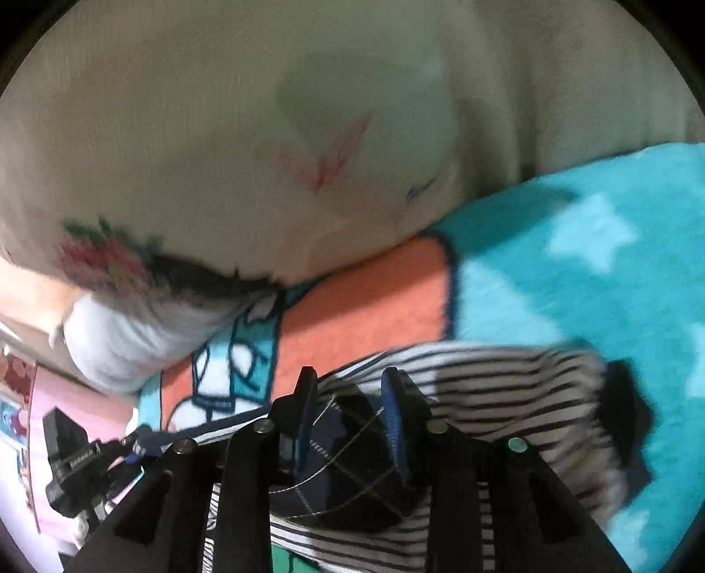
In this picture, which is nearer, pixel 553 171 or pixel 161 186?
pixel 161 186

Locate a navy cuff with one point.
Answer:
[625,418]

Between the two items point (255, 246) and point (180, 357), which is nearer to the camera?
point (255, 246)

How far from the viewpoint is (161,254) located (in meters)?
0.10

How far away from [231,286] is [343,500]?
5.31 inches

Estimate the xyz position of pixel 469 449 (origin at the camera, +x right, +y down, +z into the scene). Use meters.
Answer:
(0.035, 0.043, 0.065)

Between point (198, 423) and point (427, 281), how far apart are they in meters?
0.26

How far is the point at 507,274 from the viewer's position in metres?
0.12

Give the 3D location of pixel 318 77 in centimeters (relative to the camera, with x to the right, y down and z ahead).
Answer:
(-0.8, -6.5, 5.9)

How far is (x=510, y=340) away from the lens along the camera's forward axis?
0.355 ft

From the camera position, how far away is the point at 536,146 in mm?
129

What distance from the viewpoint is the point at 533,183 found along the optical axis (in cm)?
12.9

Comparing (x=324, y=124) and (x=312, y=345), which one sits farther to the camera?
(x=312, y=345)

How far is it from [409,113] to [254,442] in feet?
0.41

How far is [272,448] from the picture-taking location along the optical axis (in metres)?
0.07

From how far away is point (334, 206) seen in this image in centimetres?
11.4

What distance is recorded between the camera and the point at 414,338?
13.8 cm

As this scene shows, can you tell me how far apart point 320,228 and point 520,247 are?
104mm

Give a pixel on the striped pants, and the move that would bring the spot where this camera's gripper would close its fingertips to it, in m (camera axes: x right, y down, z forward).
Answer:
[498, 387], offset (0.065, 0.002, -0.027)
